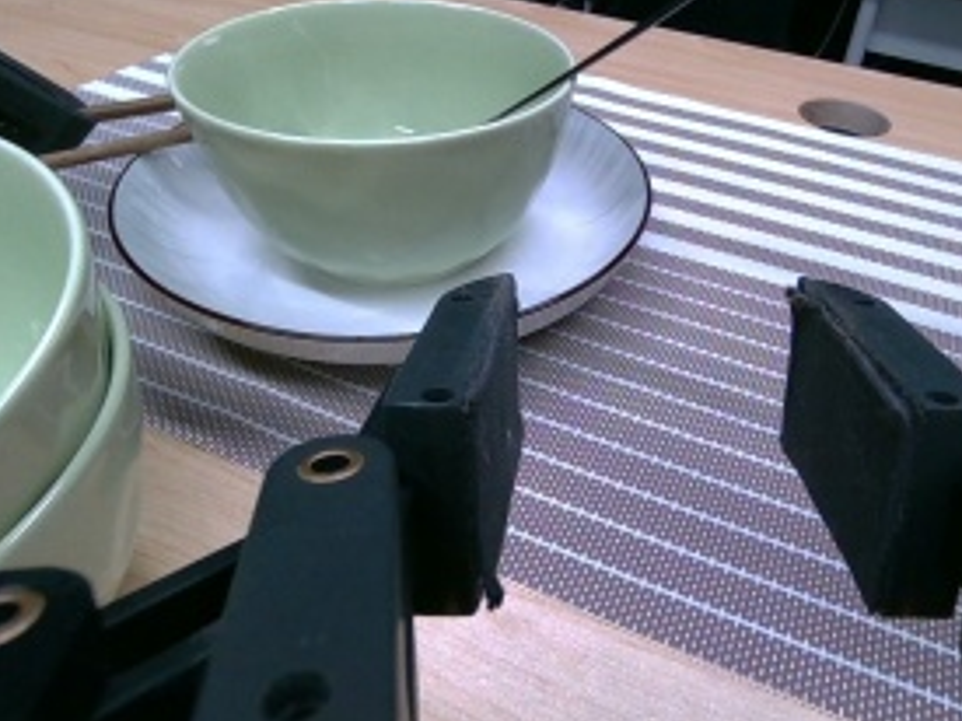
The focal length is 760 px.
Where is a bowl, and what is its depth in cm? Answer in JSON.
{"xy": [344, 96], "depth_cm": 28.5}
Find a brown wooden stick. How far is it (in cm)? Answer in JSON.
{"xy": [155, 145], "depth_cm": 26.5}
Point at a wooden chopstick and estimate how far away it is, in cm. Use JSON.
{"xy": [117, 113], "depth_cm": 27.9}
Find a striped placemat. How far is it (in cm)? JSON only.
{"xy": [669, 533], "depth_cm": 19.5}
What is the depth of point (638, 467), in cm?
21.1
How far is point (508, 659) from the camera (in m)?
0.17
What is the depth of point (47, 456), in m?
0.12
